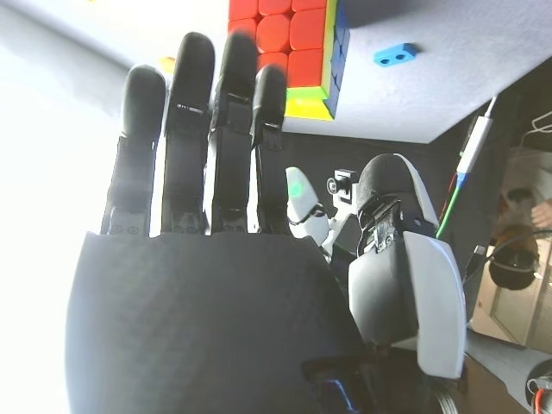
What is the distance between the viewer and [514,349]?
0.486 metres

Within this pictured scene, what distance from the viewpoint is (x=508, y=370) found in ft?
1.535

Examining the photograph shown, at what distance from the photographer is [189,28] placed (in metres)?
0.356
